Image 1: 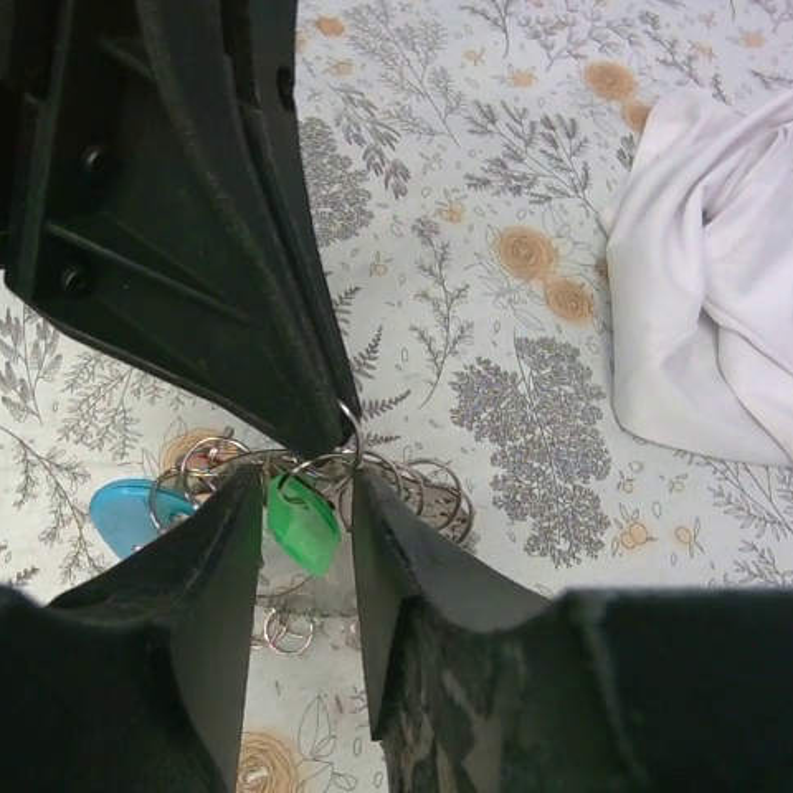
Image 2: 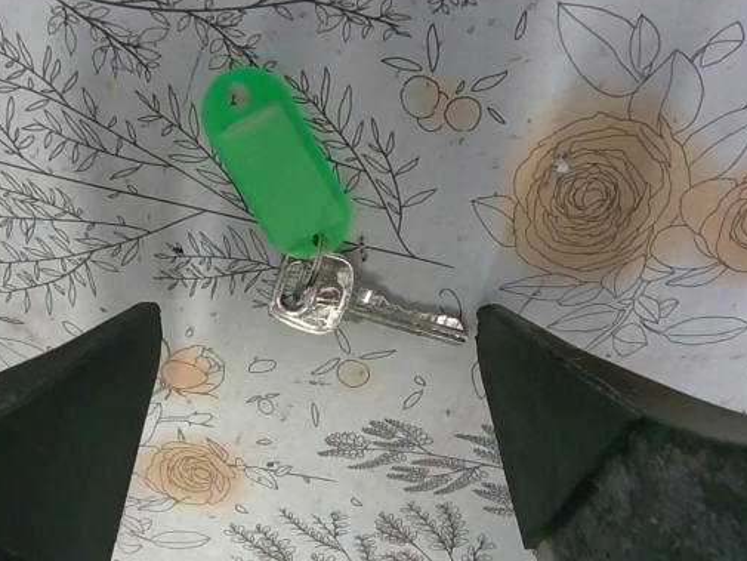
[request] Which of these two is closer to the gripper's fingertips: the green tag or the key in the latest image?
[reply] The key.
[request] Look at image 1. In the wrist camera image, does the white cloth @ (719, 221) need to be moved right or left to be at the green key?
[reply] Left.
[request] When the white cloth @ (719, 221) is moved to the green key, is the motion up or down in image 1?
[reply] Down.
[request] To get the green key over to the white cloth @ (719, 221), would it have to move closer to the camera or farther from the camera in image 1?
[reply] Farther.
